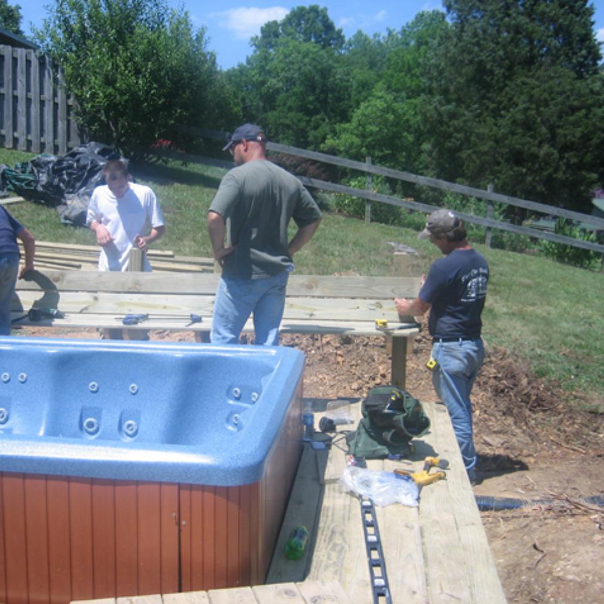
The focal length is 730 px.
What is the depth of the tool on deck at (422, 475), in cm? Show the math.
Edge pixels: (394, 470), (447, 463)
True size ≈ 26.7 cm
Apparent size = √((447 − 394)² + (470 − 463)²) = 53 px
Depth = focal length × true size ÷ apparent size = 730 × 26.7 ÷ 53 = 367.8 cm
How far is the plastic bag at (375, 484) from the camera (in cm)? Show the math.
Edge pixels: (340, 481), (419, 494)
True size ≈ 37.7 cm
Apparent size = √((419 − 340)² + (494 − 481)²) = 80 px
Depth = focal length × true size ÷ apparent size = 730 × 37.7 ÷ 80 = 344.0 cm
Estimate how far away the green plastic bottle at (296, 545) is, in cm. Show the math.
Edge pixels: (301, 525), (291, 560)
True size ≈ 14.1 cm
Apparent size = √((301 − 291)² + (560 − 525)²) = 36 px
Depth = focal length × true size ÷ apparent size = 730 × 14.1 ÷ 36 = 285.9 cm
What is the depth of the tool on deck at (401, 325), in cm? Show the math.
Edge pixels: (375, 324), (420, 325)
True size ≈ 33.2 cm
Apparent size = √((420 − 375)² + (325 − 324)²) = 45 px
Depth = focal length × true size ÷ apparent size = 730 × 33.2 ÷ 45 = 538.6 cm
